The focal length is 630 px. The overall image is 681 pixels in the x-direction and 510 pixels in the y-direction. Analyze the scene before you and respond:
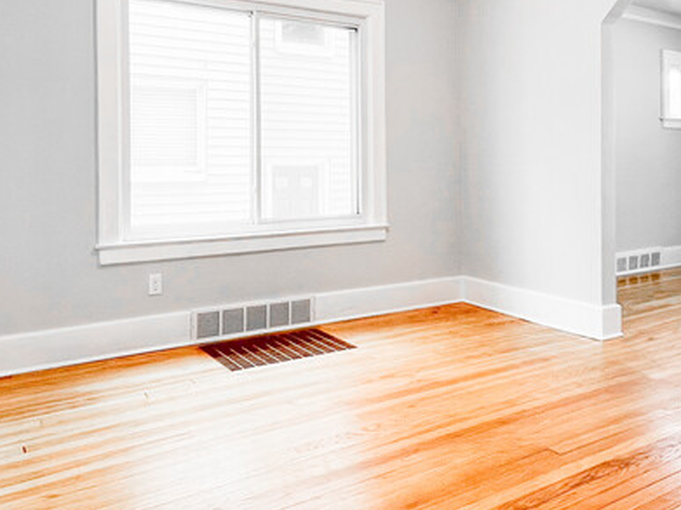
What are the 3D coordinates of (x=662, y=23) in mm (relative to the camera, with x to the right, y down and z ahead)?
(3281, -2363, 6110)

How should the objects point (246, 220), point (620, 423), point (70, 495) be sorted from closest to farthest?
point (70, 495), point (620, 423), point (246, 220)

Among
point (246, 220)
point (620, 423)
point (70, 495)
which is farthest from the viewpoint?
point (246, 220)

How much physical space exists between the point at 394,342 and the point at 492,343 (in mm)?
571

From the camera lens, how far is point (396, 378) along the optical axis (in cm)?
318

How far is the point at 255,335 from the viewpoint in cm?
397

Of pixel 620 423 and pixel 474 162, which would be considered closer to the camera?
pixel 620 423

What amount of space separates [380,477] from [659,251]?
206 inches

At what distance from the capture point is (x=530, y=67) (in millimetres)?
4124

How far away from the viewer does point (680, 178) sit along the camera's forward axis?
651 cm

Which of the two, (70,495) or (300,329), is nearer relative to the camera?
(70,495)

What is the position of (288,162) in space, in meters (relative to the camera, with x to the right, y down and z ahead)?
(-0.34, -0.62, 4.11)

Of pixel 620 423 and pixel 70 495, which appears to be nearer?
pixel 70 495

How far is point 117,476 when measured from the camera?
225cm

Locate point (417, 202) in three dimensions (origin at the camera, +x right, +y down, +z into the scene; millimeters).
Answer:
(568, -400, 4616)

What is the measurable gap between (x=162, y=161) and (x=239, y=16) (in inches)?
40.7

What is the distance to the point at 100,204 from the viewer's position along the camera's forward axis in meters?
3.43

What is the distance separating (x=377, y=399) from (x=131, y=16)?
8.13ft

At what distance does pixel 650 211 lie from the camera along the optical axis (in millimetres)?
6276

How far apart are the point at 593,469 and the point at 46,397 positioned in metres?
2.30

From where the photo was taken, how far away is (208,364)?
343 cm

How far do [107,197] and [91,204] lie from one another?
0.09 metres

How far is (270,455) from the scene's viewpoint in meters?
2.39
